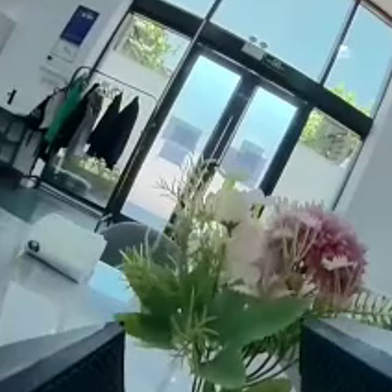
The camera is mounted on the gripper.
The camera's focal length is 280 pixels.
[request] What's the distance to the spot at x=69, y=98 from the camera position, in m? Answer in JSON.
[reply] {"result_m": 2.790}
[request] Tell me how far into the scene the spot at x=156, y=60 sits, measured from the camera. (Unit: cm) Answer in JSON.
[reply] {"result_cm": 340.9}
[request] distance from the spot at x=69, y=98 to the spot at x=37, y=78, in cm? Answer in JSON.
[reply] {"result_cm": 69.9}
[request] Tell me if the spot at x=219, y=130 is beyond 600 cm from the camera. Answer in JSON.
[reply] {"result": false}
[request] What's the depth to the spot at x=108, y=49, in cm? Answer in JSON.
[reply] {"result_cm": 334.8}
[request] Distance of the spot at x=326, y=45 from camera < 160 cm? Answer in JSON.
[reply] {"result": false}
